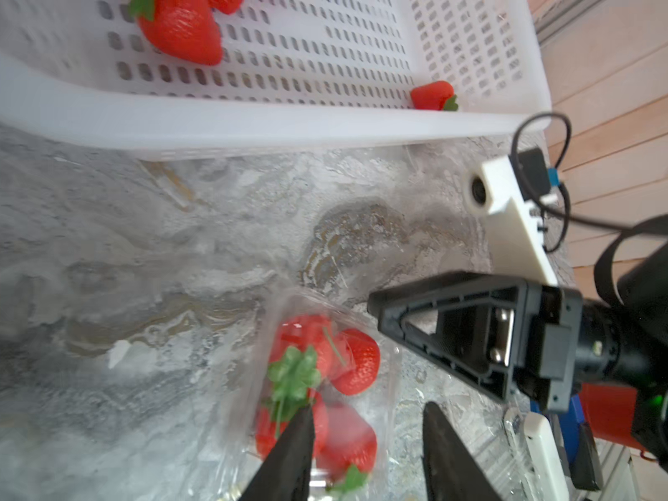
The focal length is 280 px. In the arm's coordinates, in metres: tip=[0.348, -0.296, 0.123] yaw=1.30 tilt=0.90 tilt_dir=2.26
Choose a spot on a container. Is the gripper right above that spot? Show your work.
Container: pixel (298, 305)
Spot straight below the gripper: (287, 381)
Error right in the image ~ 0.017 m
Error up in the image ~ 0.041 m
Image right, in the arm's axes = (cos(yaw), sin(yaw)) = (cos(1.30), sin(1.30)) = (0.267, 0.964)
Image up, in the arm's axes = (-sin(yaw), cos(yaw)) = (-0.964, 0.267)
Move = error right * image right + error up * image up = 0.017 * (0.267, 0.964) + 0.041 * (-0.964, 0.267) = (-0.035, 0.027) m
Target = tip + move = (0.348, -0.296) + (-0.035, 0.027) = (0.313, -0.269) m
Length of the move = sqrt((-0.035)**2 + 0.027**2) = 0.044 m
Lined up (within 0.02 m)? 0.044 >= 0.02, so no
